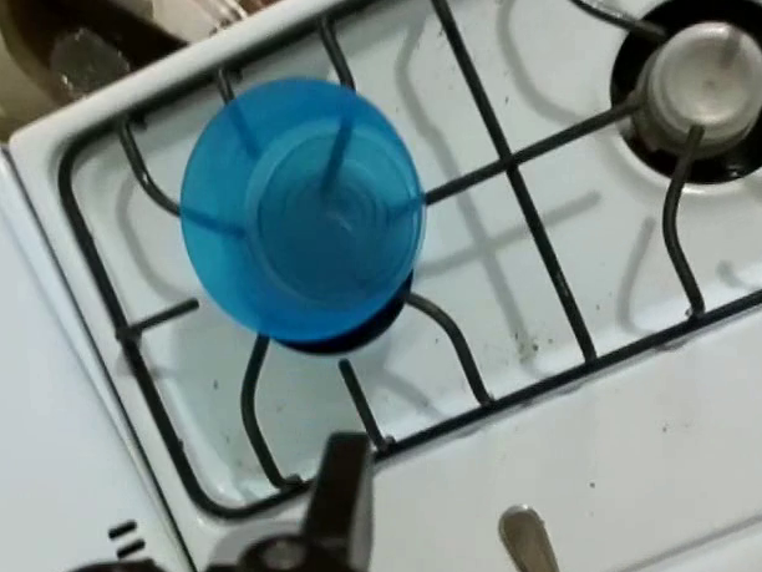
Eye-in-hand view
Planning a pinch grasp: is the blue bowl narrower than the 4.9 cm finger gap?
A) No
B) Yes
A) No
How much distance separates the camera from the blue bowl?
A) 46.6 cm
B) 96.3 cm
A) 46.6 cm
